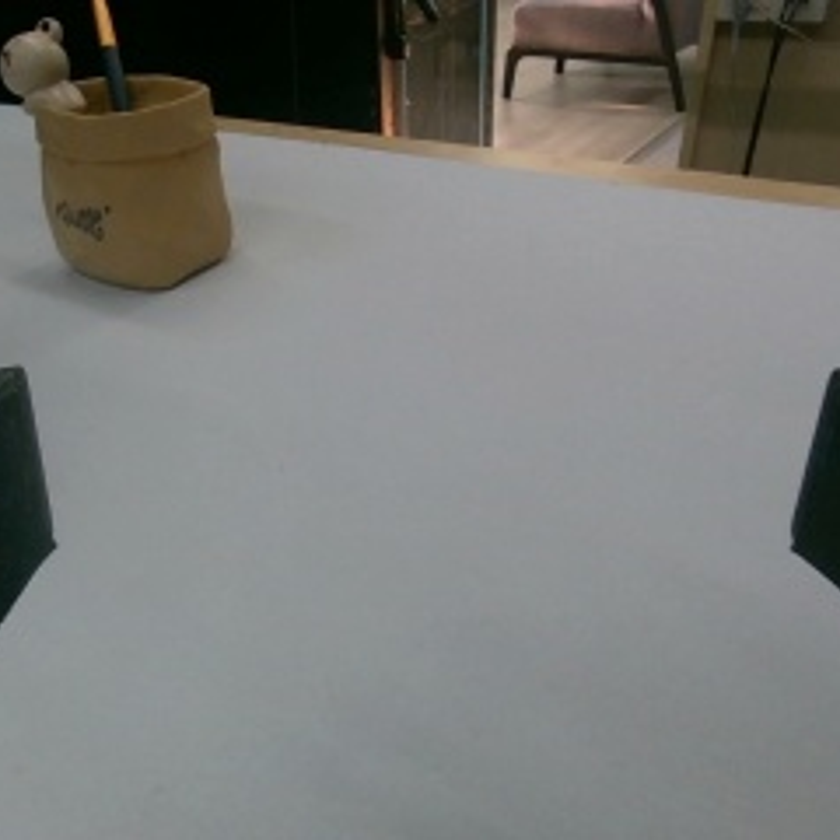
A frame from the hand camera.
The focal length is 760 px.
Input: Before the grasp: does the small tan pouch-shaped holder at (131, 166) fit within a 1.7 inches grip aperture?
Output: No.
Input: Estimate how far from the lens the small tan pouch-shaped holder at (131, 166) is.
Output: Around 0.306 metres.
